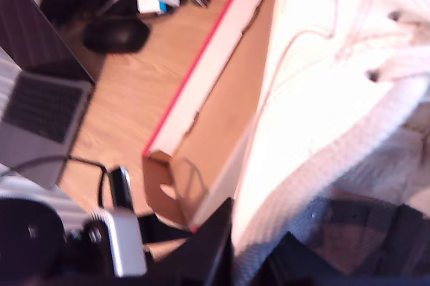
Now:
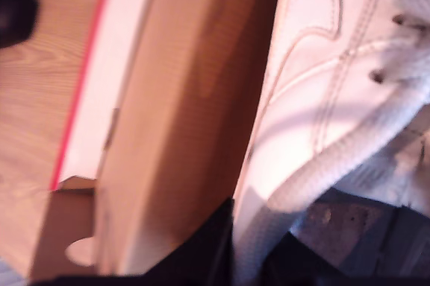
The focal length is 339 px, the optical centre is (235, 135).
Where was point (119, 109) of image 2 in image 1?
[198, 113]
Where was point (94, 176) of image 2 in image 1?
[171, 154]
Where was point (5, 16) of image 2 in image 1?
[127, 34]
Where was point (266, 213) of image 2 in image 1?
moved
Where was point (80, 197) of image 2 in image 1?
[160, 166]
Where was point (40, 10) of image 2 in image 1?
[151, 35]
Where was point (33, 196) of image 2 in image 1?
[117, 161]
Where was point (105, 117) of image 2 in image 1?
[188, 115]
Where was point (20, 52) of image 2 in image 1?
[128, 60]
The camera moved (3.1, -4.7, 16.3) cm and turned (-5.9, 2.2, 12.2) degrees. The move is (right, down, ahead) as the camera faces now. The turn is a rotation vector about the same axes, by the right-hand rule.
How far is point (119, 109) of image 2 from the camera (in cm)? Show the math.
Match in image 1: (198, 113)
Lens distortion: small
Corrected for the turn = (198, 113) rotated by (5.9, -2.2, -12.2) degrees = (177, 88)
Shift in x = 177 − 119 = 58 px
Pixels from centre = 177 − 235 = -58 px
Depth = (focal length × move right − pixels from centre × move ahead) / shift = (339 × 3.1 − (-58) × 16.3) / 58 = (1050.9 − (-945.4)) / 58 = 1996.3 / 58 = 34.4 cm
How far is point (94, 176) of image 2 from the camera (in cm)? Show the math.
Match in image 1: (171, 154)
Lens distortion: small
Corrected for the turn = (171, 154) rotated by (5.9, -2.2, -12.2) degrees = (159, 134)
Shift in x = 159 − 94 = 65 px
Pixels from centre = 159 − 235 = -76 px
Depth = (focal length × move right − pixels from centre × move ahead) / shift = (339 × 3.1 − (-76) × 16.3) / 65 = (1050.9 − (-1238.8)) / 65 = 2289.7 / 65 = 35.2 cm
